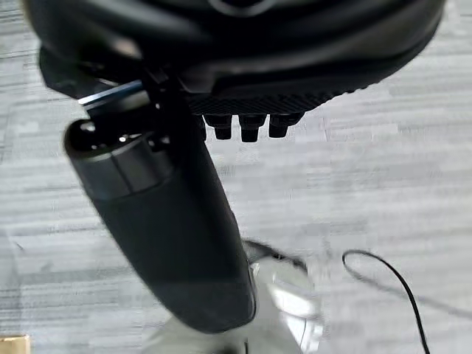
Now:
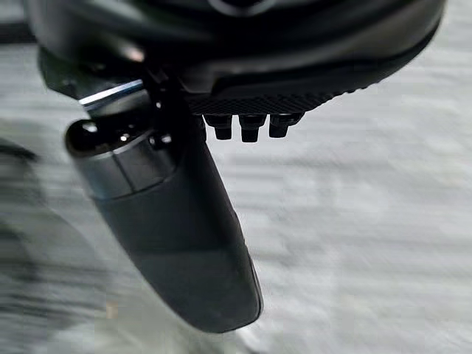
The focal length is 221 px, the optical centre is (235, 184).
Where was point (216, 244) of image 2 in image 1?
on the gripper
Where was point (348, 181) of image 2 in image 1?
[231, 201]
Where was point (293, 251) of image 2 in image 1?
hidden
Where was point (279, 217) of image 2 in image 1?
hidden
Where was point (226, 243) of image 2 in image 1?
on the gripper
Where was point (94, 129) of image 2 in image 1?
on the gripper
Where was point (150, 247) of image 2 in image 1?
on the gripper
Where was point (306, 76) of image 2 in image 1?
on the gripper
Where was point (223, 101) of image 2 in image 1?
on the gripper
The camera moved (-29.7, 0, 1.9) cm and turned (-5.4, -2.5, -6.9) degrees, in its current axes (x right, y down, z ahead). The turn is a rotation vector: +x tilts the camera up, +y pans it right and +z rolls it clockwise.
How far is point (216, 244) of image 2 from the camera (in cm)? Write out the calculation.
In image 1: it moves with the camera, so can't triangulate
Depth by eye ~ 7.3 cm
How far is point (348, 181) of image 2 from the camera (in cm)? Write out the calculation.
In image 1: (231, 201)
Lens distortion: small
Corrected for the turn = (231, 201) rotated by (5.4, 2.5, 6.9) degrees = (240, 180)
Shift in x = 240 - 348 = -108 px
Pixels from centre = 240 - 235 = 5 px
Depth = (focal length * move right - pixels from centre * move ahead) / shift = (221 * (-29.7) - 5 * 1.9) / (-108) = (-6563.7 - 9.5) / (-108) = -6573.2 / (-108) = 60.9 cm
